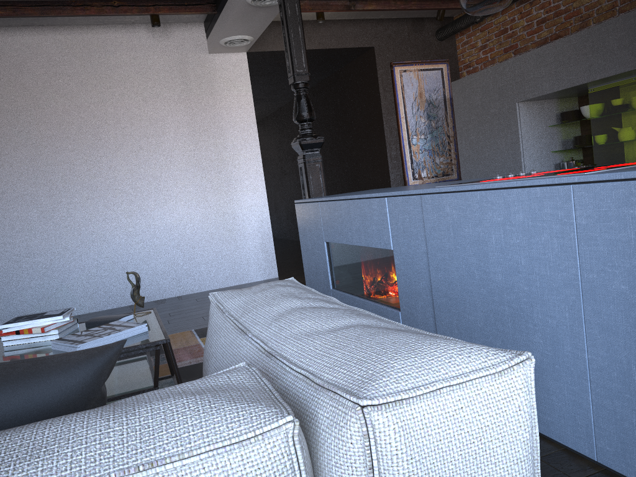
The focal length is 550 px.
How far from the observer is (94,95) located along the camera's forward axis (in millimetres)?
5300

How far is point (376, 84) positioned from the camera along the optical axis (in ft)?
21.0

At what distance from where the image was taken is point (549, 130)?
5036 mm

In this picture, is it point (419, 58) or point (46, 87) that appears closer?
point (46, 87)

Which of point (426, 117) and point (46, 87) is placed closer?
point (46, 87)

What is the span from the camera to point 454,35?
21.9 ft

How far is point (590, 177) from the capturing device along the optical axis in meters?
1.45

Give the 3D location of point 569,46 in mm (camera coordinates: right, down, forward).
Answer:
(1948, -1510, 4260)

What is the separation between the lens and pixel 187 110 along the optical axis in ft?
18.4

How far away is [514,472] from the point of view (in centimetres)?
69

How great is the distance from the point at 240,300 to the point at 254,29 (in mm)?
4221

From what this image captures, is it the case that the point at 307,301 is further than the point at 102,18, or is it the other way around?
the point at 102,18

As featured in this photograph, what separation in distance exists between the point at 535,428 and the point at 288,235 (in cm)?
993

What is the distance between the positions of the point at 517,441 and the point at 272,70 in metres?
6.62

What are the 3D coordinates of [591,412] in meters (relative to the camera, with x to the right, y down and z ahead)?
(0.78, 0.49, 1.58)

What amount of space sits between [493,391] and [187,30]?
5621mm

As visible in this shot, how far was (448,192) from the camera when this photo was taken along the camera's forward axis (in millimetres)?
2092

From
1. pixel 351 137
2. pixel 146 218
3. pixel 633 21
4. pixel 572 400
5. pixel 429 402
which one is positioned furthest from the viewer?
pixel 351 137

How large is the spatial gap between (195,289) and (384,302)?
11.0ft

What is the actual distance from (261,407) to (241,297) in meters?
0.76

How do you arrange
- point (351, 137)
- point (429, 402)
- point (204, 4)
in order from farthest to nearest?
point (351, 137) → point (204, 4) → point (429, 402)

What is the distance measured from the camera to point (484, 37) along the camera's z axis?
620 cm

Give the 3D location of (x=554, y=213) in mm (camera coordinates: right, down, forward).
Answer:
(683, -83, 1592)
